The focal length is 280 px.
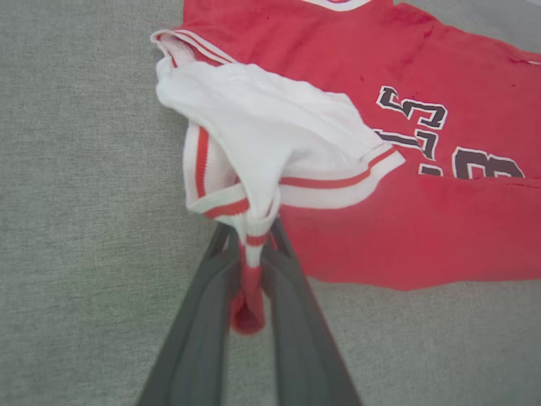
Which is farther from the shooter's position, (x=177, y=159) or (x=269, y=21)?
(x=269, y=21)

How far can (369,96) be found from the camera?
0.212 meters

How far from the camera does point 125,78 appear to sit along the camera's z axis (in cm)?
17.3

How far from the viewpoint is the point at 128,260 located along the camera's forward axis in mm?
147

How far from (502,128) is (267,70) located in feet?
0.733

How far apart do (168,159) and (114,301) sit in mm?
83

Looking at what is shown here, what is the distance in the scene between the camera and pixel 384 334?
17.9cm

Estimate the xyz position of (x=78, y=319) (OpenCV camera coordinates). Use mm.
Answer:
(-96, 59, 135)

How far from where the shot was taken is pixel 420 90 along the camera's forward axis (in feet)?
0.770

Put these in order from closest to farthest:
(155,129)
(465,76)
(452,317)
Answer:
(155,129)
(452,317)
(465,76)

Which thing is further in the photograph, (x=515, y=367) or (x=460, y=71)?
(x=460, y=71)

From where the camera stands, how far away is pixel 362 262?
174 millimetres

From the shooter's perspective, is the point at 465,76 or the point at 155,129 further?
the point at 465,76

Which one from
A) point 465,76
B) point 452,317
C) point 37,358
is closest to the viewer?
point 37,358

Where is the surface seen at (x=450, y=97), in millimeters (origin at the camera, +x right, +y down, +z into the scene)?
(160, -94, 242)

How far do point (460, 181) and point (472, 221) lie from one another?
0.031m

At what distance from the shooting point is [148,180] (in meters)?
0.159

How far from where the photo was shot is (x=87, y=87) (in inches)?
6.49

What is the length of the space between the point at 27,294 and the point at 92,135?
0.091 m

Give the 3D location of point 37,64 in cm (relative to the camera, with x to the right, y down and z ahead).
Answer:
(-14.7, -8.7, 16.1)

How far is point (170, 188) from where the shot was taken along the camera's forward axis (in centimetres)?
16.1

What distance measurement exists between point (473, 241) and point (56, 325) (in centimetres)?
26.5

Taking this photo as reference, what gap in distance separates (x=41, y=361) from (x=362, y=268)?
17.8 cm
